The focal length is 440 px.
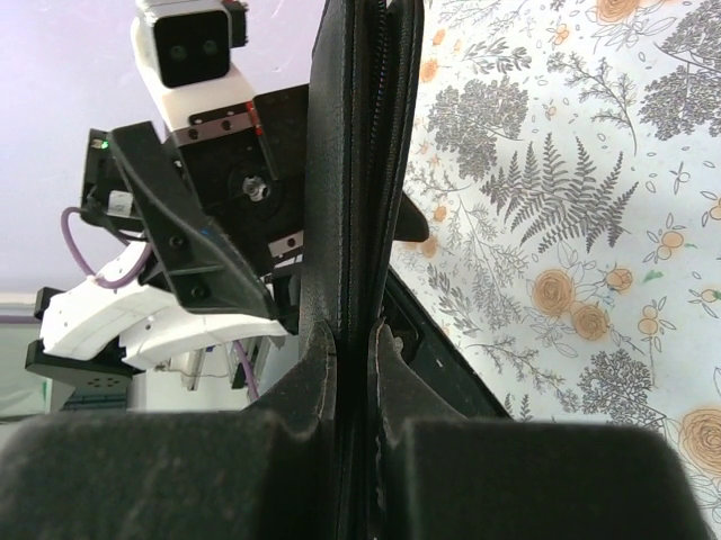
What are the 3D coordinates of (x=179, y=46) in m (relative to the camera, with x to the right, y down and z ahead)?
(-0.096, -0.121, 0.231)

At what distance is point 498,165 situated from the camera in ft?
1.426

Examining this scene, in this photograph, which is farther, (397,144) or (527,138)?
(527,138)

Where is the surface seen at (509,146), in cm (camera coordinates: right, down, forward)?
(14.3, -12.3, 42.3)

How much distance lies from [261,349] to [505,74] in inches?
30.91

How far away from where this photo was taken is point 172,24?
22.1cm

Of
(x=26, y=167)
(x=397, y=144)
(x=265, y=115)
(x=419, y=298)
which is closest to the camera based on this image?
(x=397, y=144)

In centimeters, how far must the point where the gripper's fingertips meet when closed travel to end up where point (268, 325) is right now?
38.9

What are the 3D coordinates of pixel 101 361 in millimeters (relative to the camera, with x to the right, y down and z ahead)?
(-294, 99, 498)

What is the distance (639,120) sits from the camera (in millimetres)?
318

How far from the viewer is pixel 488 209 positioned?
44.2cm

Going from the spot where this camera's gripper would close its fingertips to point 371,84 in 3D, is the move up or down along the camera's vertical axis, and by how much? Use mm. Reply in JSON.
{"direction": "up", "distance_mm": 71}

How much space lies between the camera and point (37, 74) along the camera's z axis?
1.871 ft

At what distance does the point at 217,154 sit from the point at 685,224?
0.300 meters

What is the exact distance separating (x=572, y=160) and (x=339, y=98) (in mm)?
305

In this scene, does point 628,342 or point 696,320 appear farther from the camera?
point 628,342

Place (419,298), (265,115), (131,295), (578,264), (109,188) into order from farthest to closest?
(419,298)
(131,295)
(578,264)
(109,188)
(265,115)

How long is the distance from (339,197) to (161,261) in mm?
147

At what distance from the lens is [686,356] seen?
28.0 cm

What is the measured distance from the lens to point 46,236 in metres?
0.680

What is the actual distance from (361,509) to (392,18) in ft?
0.438

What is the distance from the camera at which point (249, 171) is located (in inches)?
10.51

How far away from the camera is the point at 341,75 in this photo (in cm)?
11.9

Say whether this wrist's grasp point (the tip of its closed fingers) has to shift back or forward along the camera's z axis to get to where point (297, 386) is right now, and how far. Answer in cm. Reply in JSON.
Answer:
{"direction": "back", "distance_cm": 6.0}

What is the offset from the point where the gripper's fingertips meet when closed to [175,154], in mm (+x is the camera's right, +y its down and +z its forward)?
(-102, -86, 95)

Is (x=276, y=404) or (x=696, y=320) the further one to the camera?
(x=696, y=320)

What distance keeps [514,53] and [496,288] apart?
230 mm
